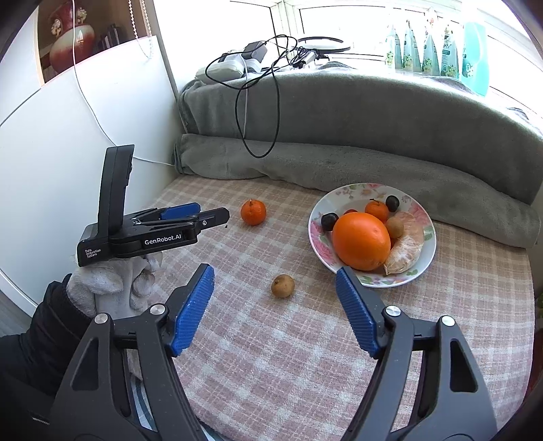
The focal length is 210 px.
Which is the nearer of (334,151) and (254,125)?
(334,151)

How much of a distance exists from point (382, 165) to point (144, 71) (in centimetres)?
55.3

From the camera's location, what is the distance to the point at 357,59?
2.302 ft

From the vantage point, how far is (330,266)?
223 mm

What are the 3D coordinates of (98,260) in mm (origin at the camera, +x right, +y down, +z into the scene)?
(-158, 42, 137)

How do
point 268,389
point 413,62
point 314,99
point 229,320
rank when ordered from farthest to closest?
point 413,62 > point 314,99 > point 229,320 > point 268,389

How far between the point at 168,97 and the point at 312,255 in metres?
0.508

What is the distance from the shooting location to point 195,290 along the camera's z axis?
8.9 centimetres

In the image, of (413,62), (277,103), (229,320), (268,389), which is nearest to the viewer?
(268,389)

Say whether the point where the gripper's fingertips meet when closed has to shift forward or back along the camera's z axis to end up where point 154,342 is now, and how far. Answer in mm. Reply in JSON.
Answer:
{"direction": "back", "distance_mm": 76}

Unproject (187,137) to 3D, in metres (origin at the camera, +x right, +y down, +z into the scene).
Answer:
(-0.217, -0.194, 0.471)

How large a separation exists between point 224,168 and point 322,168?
221 mm

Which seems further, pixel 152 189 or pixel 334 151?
pixel 152 189

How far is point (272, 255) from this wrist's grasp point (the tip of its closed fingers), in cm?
16.2

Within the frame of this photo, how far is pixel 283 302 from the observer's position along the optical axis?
23.6cm

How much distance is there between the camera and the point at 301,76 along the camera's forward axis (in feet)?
0.943

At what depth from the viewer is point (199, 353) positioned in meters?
0.194

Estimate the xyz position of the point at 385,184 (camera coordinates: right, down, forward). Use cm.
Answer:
(17.8, -4.8, 29.8)

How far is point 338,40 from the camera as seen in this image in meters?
0.610

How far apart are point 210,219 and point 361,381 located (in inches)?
9.31

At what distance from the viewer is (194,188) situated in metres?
0.456

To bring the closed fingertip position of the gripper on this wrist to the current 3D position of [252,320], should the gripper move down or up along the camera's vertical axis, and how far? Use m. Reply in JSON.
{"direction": "down", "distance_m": 0.087}

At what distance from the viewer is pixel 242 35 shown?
61.1 centimetres

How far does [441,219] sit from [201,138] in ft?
1.767

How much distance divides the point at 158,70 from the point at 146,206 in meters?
0.351

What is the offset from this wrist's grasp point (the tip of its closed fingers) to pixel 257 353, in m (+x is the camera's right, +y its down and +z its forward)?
(-0.018, 0.116, 0.062)

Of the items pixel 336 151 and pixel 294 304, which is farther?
pixel 336 151
